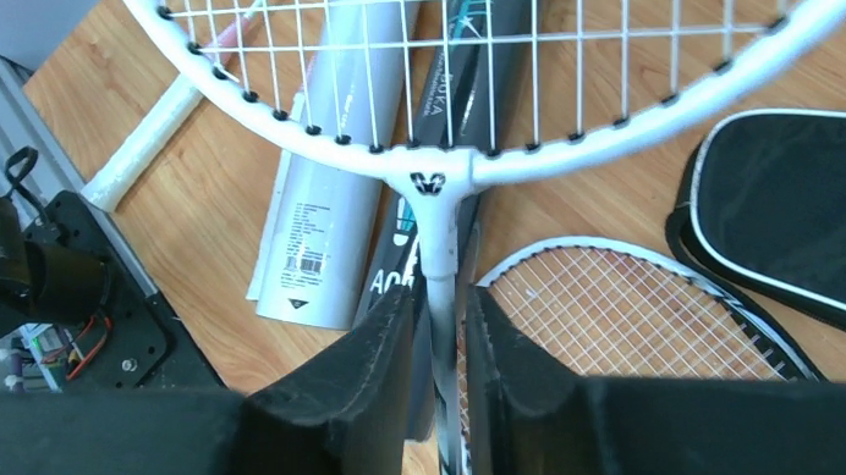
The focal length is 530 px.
From the camera's view, the space between the white tube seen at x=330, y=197 and the white racquet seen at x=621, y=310 lies on which side of the white tube, right or left? Right.
Does hugging the right side of the frame give more or less clearance from the white racquet than hugging the left side? Less.
